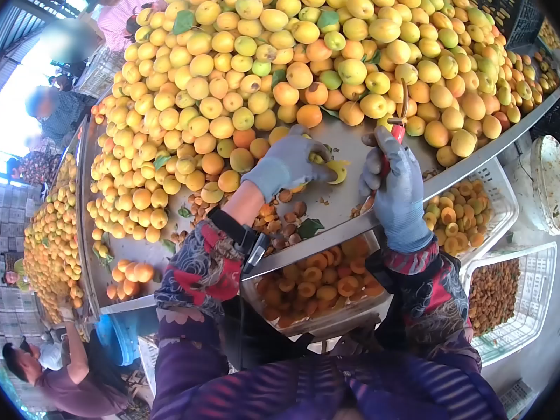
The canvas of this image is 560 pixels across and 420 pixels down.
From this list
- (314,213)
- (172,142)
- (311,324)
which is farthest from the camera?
(311,324)

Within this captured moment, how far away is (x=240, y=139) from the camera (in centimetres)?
40.6

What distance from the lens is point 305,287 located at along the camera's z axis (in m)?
0.53

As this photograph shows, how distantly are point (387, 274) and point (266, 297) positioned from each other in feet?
1.25

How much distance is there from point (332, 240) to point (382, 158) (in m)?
0.14

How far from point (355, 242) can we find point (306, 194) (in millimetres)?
227

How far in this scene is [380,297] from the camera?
17.73 inches

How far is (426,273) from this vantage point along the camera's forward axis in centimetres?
21.4

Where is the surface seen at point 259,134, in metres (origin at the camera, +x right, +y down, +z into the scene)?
(-0.043, -0.155, 0.422)

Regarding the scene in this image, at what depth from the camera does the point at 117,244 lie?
55.9 centimetres

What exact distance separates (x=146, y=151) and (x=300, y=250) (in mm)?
417

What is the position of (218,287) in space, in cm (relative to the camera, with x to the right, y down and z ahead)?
(-7.5, 9.7, 24.8)

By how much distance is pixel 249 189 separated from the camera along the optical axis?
11.08 inches

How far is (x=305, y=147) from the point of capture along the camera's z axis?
30.2 centimetres

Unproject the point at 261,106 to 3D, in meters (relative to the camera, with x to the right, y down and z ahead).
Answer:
(-0.034, -0.194, 0.373)

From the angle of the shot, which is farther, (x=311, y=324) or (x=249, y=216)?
(x=311, y=324)

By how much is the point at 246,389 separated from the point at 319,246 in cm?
22.3

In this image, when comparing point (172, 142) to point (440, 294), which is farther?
point (172, 142)

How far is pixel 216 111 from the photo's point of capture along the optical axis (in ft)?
1.24

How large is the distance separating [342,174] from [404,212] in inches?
5.92

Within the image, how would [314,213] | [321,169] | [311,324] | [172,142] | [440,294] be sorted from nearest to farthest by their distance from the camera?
[440,294]
[321,169]
[314,213]
[172,142]
[311,324]

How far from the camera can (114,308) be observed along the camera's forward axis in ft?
1.55

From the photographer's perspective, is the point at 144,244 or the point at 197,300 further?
the point at 144,244
